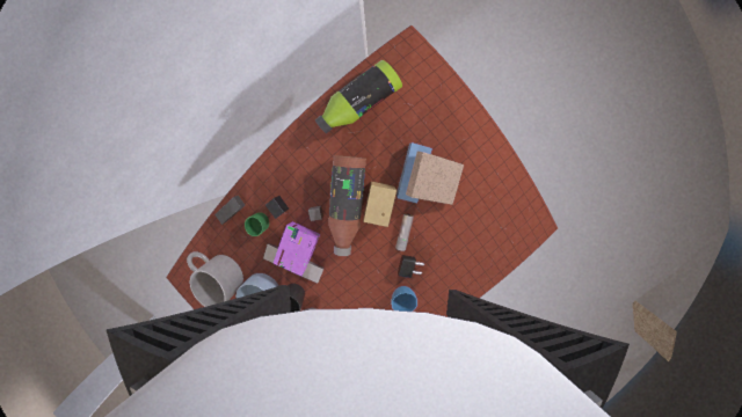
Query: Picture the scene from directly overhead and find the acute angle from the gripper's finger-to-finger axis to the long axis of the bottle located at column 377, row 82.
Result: 39°
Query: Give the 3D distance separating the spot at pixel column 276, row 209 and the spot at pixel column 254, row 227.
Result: 3.1 inches
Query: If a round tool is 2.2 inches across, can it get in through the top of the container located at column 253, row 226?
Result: No
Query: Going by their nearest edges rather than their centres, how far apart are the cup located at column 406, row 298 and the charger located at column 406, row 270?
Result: 0.8 inches
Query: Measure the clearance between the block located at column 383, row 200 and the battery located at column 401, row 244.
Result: 1.0 inches
